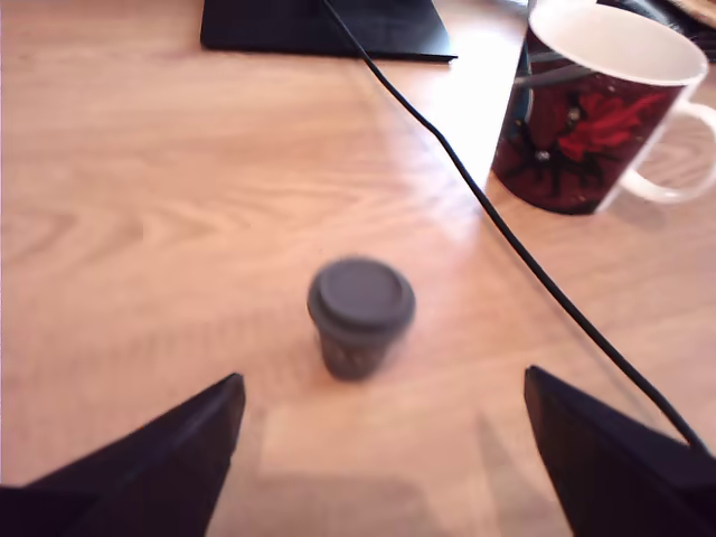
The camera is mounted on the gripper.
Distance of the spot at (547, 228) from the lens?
approximately 28.9 cm
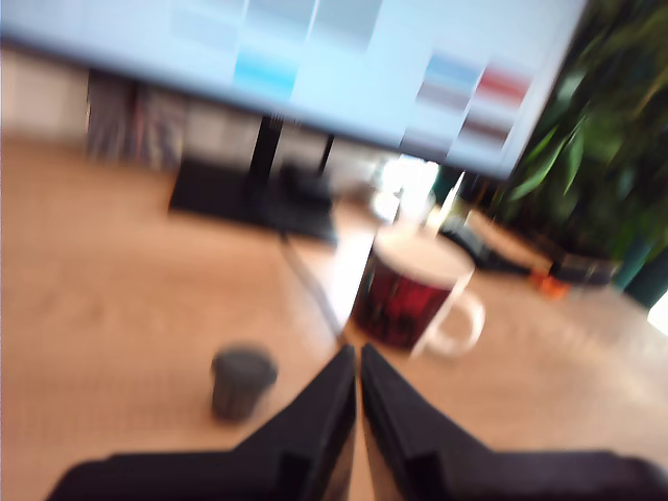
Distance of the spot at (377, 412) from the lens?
approximately 9.5 cm
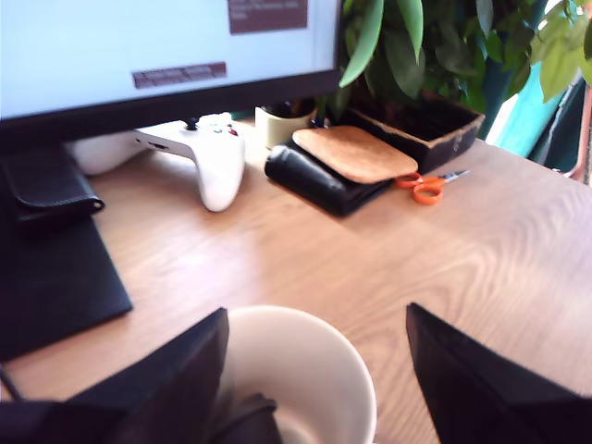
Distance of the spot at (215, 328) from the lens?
approximately 11.6 cm
